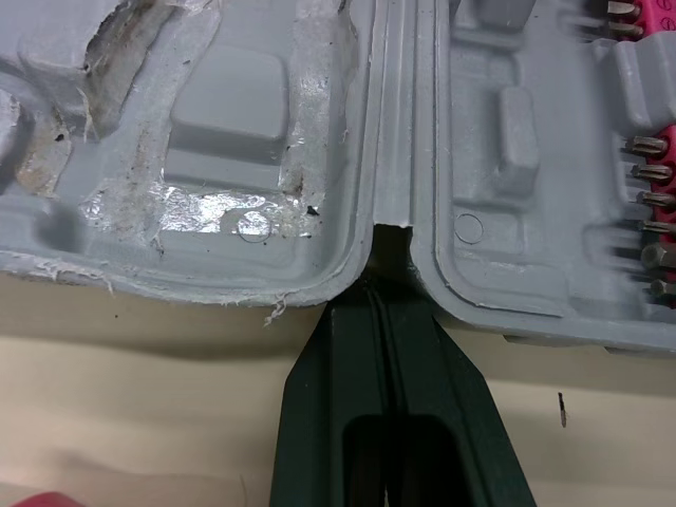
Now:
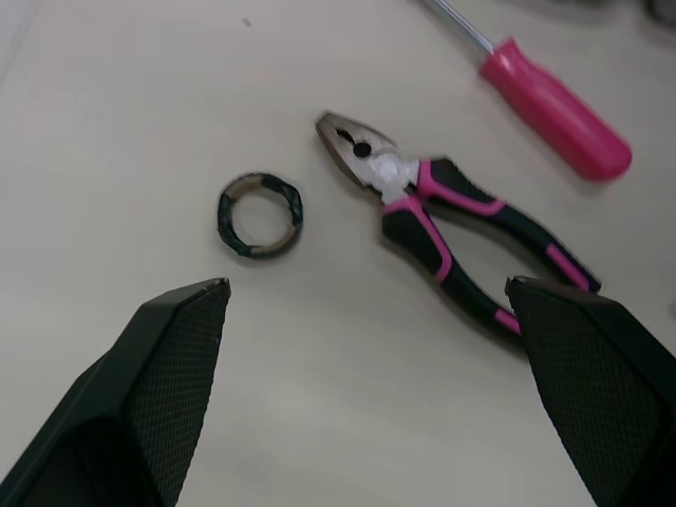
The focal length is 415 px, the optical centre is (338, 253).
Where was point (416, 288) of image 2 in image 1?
out of view
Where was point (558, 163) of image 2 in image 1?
out of view
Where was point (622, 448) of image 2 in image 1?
on the gripper
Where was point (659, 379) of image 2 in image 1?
on the gripper
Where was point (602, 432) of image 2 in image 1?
on the gripper
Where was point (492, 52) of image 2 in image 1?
out of view
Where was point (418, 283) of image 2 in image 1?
out of view
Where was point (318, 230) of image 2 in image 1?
out of view
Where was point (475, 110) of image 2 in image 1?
out of view
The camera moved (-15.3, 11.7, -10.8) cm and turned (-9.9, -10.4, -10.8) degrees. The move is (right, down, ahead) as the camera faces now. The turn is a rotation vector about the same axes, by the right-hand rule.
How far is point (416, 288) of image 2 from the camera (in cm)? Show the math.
Match in image 1: out of view, so can't triangulate
Depth by eye ≈ 19.5 cm
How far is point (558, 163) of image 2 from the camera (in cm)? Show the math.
Match in image 1: out of view, so can't triangulate
Depth by eye ≈ 20.1 cm
